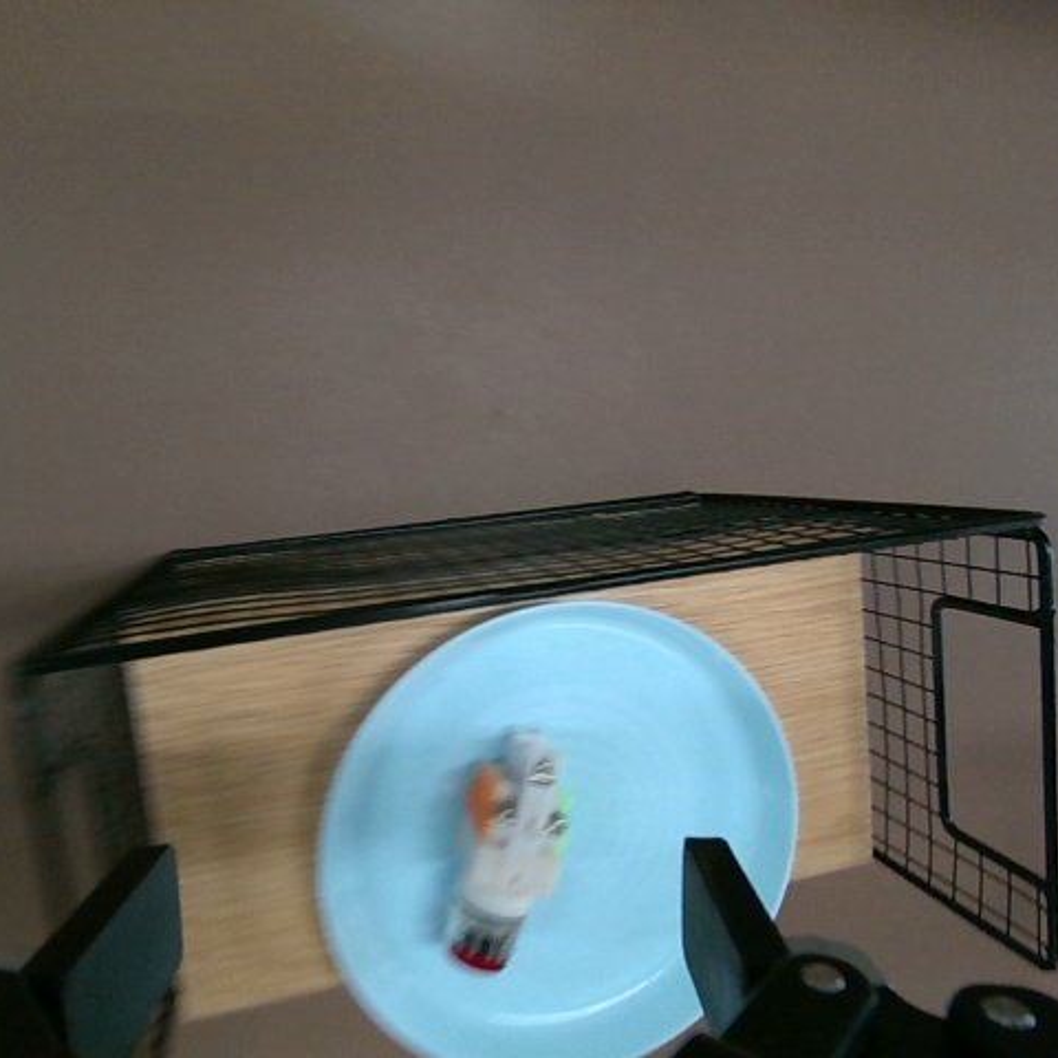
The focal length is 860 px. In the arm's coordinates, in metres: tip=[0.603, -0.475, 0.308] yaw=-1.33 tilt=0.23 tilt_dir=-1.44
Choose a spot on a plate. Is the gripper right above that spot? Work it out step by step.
Plate: at (666, 732)
Going straight down, the gripper lands at: (368, 662)
Gap right in the image ≈ 0.118 m
Gap up in the image ≈ -0.037 m
Image right, in the arm's axes = (cos(yaw), sin(yaw)) = (cos(-1.33), sin(-1.33)) = (0.238, -0.971)
Image up, in the arm's axes = (-sin(yaw), cos(yaw)) = (0.971, 0.238)
Move = gap right · image right + gap up · image up = 0.118 · (0.238, -0.971) + (-0.037) · (0.971, 0.238) = (-0.008, -0.123) m
Goal = tip + move = (0.603, -0.475) + (-0.008, -0.123) = (0.595, -0.598) m
Length of the move = √((-0.008)² + (-0.123)²) = 0.123 m
Lined up (within 0.02 m)? 0.123 ≥ 0.02, so no
